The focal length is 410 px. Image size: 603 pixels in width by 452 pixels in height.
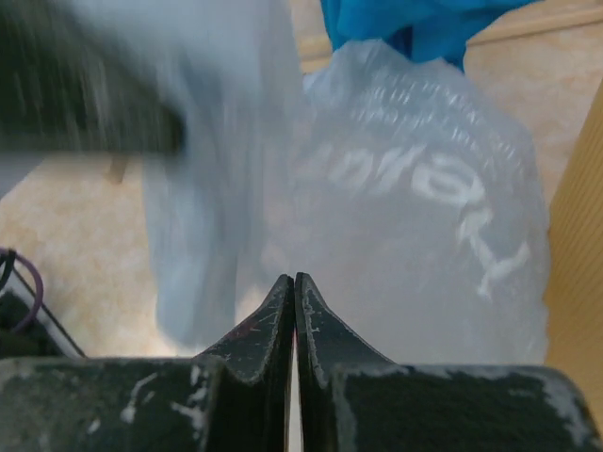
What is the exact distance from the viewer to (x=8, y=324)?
0.431m

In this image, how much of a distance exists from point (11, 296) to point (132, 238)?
0.147 meters

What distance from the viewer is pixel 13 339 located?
37.1 centimetres

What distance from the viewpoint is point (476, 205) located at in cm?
24.8

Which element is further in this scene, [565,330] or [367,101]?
[367,101]

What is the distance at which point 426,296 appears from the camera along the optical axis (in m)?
0.251

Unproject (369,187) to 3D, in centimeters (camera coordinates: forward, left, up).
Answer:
(27.1, -4.5, 2.5)

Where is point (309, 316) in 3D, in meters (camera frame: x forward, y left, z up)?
(0.100, -0.002, -0.022)

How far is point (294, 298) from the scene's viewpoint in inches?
4.75

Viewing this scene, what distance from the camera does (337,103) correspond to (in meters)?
0.284

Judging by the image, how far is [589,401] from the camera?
8.71 inches

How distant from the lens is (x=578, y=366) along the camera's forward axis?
0.222 m

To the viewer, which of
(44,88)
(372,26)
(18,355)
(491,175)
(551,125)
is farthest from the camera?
(551,125)

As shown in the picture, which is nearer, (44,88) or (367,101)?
(44,88)

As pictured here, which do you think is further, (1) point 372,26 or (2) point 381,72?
(2) point 381,72

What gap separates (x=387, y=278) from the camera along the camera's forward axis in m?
0.259

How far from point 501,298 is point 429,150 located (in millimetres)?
102

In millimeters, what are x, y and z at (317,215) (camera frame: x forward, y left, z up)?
(279, -11, 7)

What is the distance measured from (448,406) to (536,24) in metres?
0.549

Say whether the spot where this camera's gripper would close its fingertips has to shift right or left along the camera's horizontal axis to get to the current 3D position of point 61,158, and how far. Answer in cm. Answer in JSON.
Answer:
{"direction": "left", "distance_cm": 4.3}

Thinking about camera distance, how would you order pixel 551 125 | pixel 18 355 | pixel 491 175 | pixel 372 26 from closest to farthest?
pixel 372 26
pixel 491 175
pixel 18 355
pixel 551 125

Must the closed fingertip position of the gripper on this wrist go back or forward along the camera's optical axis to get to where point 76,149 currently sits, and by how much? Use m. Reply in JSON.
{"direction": "back", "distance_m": 0.074}

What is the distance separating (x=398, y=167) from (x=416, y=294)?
83mm

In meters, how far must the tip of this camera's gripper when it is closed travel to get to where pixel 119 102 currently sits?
0.094

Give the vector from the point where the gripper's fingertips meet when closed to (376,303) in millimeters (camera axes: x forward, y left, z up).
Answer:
(108, -49, -28)

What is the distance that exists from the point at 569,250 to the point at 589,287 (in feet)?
0.098

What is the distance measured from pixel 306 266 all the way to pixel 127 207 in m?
0.300
